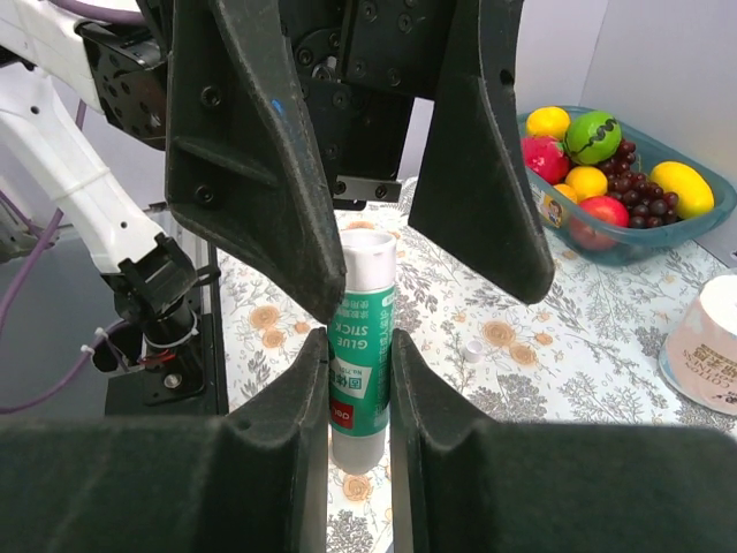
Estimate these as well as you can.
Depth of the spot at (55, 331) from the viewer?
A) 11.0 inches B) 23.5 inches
B)
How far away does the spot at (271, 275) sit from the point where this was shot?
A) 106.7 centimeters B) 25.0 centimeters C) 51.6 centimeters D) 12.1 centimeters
D)
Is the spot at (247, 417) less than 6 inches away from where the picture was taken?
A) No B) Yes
B)
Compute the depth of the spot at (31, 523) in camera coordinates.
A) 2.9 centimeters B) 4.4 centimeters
A)
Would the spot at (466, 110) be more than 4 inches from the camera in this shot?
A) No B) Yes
B)
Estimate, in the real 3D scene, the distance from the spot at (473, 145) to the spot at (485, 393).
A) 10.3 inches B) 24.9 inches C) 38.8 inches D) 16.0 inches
D)
